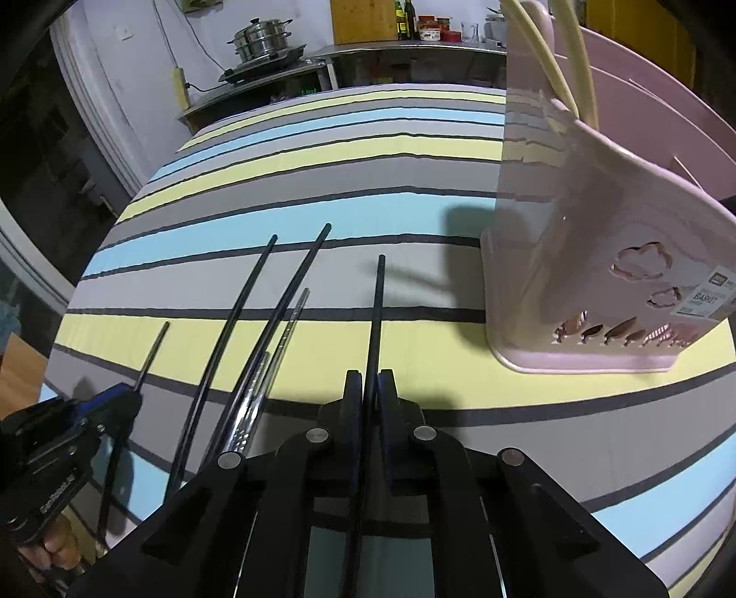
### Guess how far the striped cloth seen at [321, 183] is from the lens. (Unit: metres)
0.220

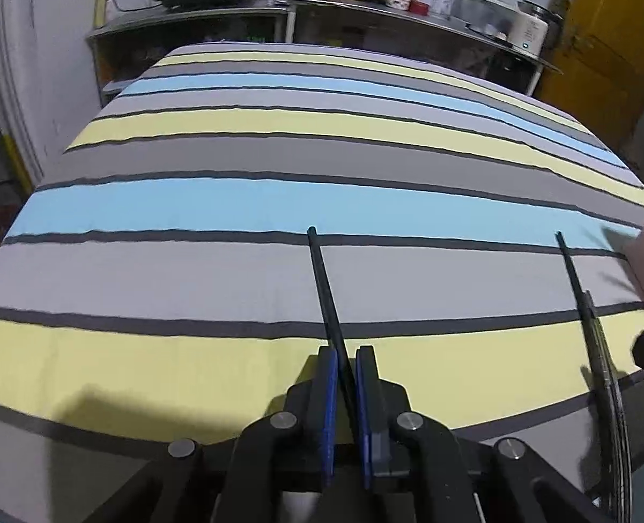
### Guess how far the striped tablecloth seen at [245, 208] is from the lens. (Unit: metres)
0.178

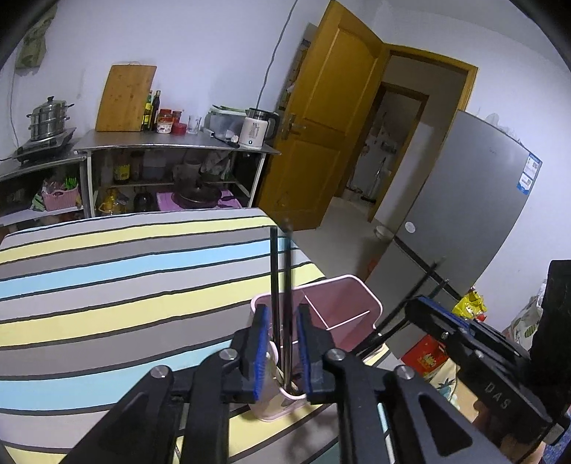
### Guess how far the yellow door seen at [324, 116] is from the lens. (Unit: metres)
1.516

